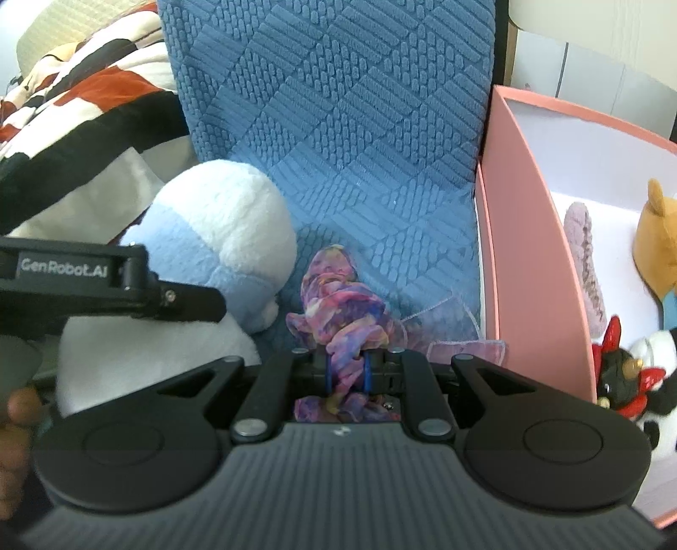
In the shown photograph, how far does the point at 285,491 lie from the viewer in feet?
0.13

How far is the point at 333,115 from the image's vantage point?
28.4cm

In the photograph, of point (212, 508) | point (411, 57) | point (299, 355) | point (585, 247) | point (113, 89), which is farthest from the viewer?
point (113, 89)

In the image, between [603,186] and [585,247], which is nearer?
[585,247]

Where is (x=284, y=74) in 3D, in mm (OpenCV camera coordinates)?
(-60, -196, 267)

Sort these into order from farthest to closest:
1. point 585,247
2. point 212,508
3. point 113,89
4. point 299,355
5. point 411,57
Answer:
point 113,89, point 411,57, point 585,247, point 299,355, point 212,508

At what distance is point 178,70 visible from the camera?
27.2 cm

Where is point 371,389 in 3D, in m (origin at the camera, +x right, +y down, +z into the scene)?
(0.009, 0.040, 0.100)

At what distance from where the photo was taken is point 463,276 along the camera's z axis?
9.55 inches

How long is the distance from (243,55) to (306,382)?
1.048ft

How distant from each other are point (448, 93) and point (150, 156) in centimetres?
33.3

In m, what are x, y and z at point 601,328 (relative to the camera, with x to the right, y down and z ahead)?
(0.209, 0.048, 0.188)

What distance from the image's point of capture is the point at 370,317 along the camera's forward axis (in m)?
0.13

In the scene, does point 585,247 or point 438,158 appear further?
point 438,158

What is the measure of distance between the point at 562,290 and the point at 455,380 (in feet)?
0.24

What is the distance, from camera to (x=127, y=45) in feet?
1.28

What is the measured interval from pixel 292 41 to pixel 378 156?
0.15 meters

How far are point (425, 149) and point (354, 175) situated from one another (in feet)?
0.26

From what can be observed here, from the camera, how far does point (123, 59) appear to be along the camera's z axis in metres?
0.31

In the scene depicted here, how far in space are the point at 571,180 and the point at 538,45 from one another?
2.750 ft

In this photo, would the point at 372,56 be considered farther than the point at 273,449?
Yes

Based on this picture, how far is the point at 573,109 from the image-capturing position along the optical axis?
0.702 ft

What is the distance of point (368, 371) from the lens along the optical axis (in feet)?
0.33
